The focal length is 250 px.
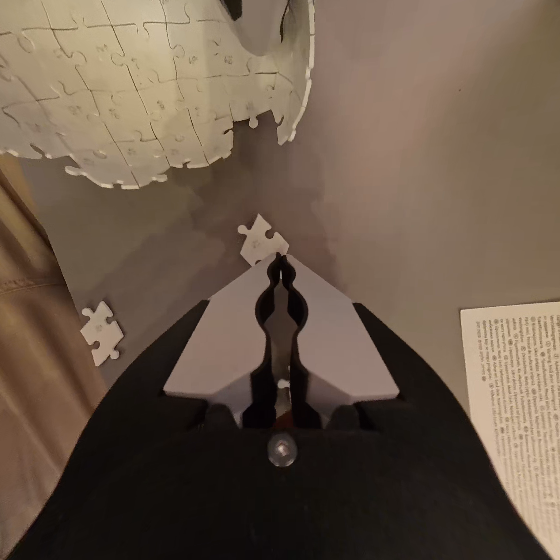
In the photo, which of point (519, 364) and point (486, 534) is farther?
point (519, 364)

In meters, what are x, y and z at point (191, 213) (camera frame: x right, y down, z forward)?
(-0.058, -0.043, 0.161)

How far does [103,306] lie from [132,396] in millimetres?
132

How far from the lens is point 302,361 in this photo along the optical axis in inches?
2.86

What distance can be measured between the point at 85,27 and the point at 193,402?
17.7cm

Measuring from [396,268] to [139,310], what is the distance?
16.8 cm

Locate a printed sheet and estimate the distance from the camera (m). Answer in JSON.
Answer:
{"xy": [522, 399], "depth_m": 0.143}

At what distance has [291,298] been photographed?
0.348ft

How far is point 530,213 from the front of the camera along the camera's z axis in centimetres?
14.0

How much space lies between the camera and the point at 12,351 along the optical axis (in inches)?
7.27

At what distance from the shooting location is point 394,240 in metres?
0.149

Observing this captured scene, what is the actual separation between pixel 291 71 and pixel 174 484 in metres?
0.157

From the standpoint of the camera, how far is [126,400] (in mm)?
62

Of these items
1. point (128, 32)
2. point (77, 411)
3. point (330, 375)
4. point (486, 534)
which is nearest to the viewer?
point (486, 534)

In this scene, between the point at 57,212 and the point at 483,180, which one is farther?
the point at 57,212

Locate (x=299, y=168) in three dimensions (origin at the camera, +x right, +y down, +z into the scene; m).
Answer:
(0.012, -0.069, 0.153)

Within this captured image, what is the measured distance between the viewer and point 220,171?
159 mm

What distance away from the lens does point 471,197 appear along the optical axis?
0.470ft
